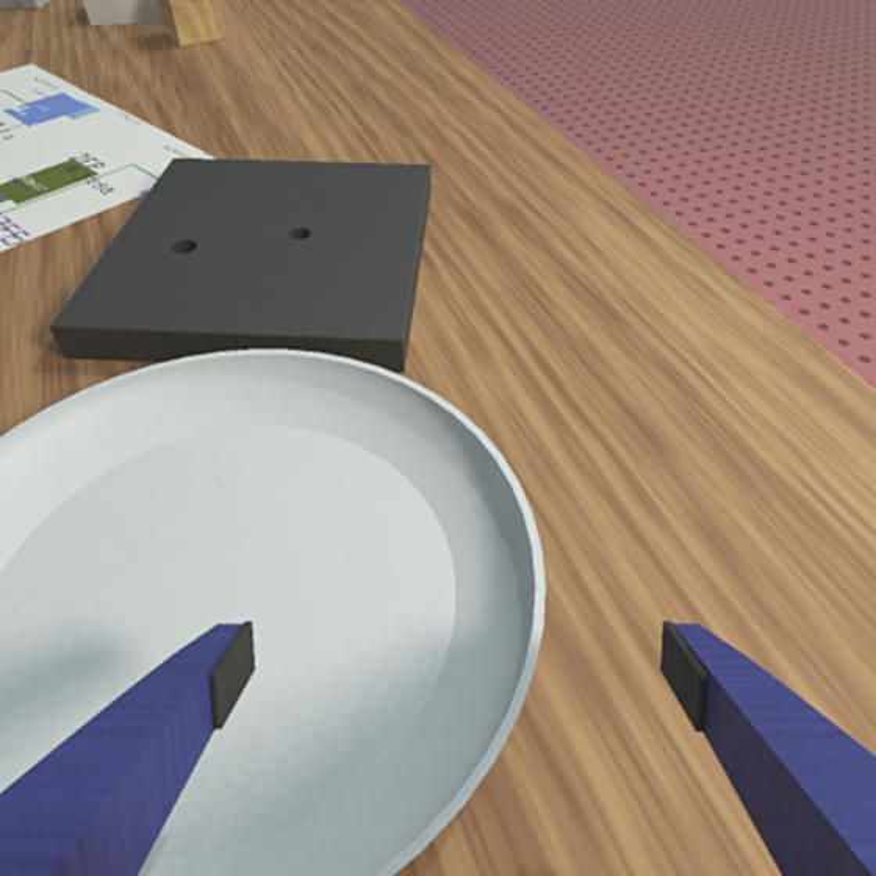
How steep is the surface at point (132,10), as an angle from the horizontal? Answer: About 90°
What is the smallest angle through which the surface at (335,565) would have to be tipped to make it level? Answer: About 0°
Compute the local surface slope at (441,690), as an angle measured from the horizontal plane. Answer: About 20°
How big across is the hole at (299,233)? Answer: About 0.9 centimetres
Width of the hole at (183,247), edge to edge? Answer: About 1.0 centimetres
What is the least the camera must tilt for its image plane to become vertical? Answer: About 47°
